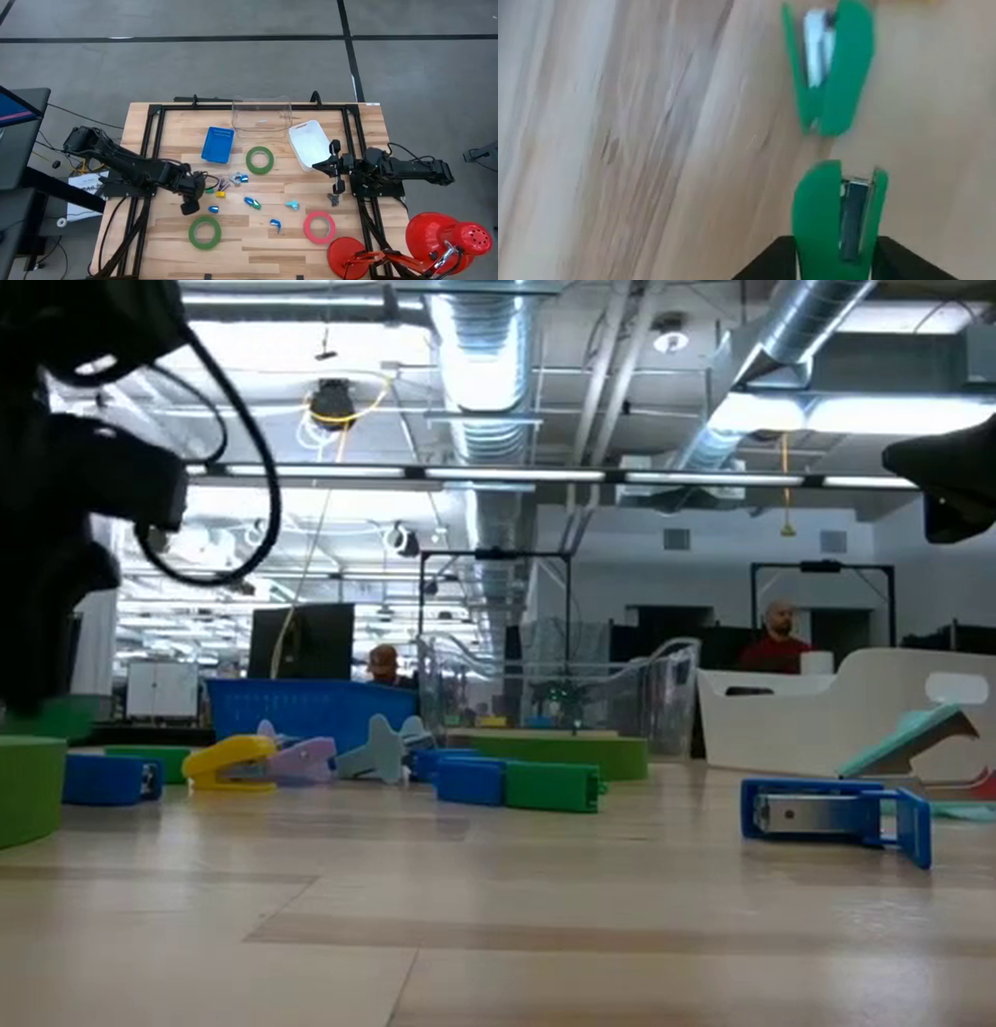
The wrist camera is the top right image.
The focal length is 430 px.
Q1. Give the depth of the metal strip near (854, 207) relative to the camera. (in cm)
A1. The camera is 9.8 cm from the metal strip near (854, 207).

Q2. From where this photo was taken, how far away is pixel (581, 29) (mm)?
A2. That's 145 mm.

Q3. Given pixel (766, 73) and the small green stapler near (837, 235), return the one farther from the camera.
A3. pixel (766, 73)

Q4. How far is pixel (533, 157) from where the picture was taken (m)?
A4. Roughly 0.146 m from the viewpoint.

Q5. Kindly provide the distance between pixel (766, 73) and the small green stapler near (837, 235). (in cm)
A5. About 6.0 cm.

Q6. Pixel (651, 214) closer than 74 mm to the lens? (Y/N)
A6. N

